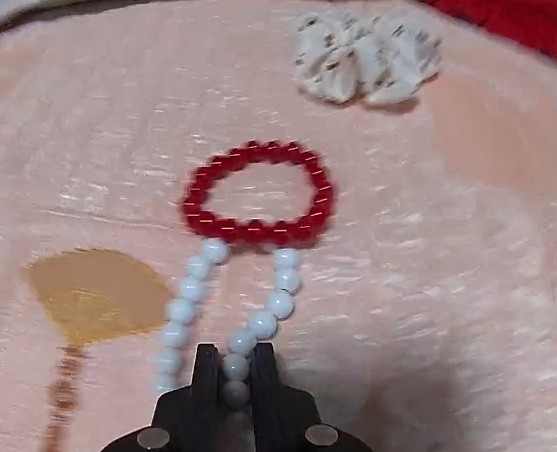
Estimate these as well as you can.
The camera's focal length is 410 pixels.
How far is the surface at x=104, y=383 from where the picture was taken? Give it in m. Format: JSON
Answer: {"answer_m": 0.123}
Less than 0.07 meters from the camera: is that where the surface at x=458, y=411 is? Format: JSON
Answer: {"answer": false}
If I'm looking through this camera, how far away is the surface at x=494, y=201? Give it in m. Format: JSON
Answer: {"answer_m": 0.174}
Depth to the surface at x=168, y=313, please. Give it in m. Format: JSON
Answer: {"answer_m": 0.141}
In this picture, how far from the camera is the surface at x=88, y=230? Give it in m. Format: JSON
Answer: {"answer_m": 0.166}
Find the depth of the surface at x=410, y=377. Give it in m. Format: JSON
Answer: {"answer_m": 0.125}
